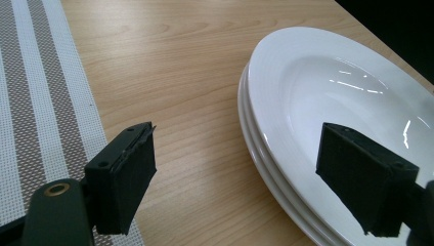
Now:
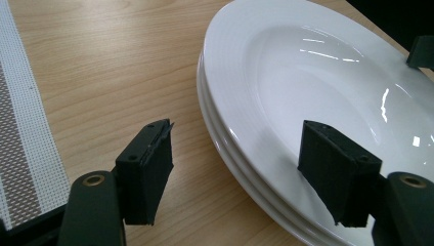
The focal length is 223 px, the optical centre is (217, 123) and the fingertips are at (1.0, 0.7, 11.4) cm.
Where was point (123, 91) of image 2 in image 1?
[166, 110]
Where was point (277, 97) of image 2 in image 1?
[305, 122]
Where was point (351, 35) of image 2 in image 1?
[376, 67]
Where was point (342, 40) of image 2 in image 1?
[369, 73]
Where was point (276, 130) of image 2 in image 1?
[306, 150]
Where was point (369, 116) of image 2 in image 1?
[389, 142]
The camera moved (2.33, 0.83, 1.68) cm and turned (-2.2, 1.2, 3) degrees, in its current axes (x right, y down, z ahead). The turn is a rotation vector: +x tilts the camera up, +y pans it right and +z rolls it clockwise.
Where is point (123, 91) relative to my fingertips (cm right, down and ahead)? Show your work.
Same point in image 1: (166, 110)
Lens distortion: small
Without the rotation = (166, 110) rotated by (2.2, -1.2, -3) degrees = (160, 104)
Disparity in x = 160 - 123 = 37 px
Pixels from centre = 160 - 217 = -57 px
Depth = (focal length * move right - pixels from centre * move ahead) / disparity = (223 * 2.33 - (-57) * 1.68) / 37 = (519.59 - (-95.76)) / 37 = 615.35 / 37 = 16.6 cm
Right of the camera = (x - centre x) * depth / focal length = (123 - 217) * 16.6 / 223 = -7.0 cm
Down from the camera = (y - centre y) * depth / focal length = (91 - 123) * 16.6 / 223 = -2.4 cm
From the fingertips = (right, down, depth) - fingertips = (-7.0, -2.4, 16.6) - (1.0, 0.7, 11.4) = (-8.0, -3.1, 5.2) cm
Between the fingers? no
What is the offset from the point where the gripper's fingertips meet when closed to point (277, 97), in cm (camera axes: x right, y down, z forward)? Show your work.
Same point in image 1: (305, 122)
Lens distortion: small
Without the rotation = (305, 122) rotated by (2.2, -1.2, -3) degrees = (299, 109)
Disparity in x = 299 - 277 = 22 px
Pixels from centre = 299 - 217 = 82 px
Depth = (focal length * move right - pixels from centre * move ahead) / disparity = (223 * 2.33 - 82 * 1.68) / 22 = (519.59 - 137.76) / 22 = 381.83 / 22 = 17.4 cm
Right of the camera = (x - centre x) * depth / focal length = (277 - 217) * 17.4 / 223 = 4.7 cm
Down from the camera = (y - centre y) * depth / focal length = (97 - 123) * 17.4 / 223 = -2.0 cm
From the fingertips = (right, down, depth) - fingertips = (4.7, -2.0, 17.4) - (1.0, 0.7, 11.4) = (3.7, -2.7, 6.0) cm
Between the fingers? no
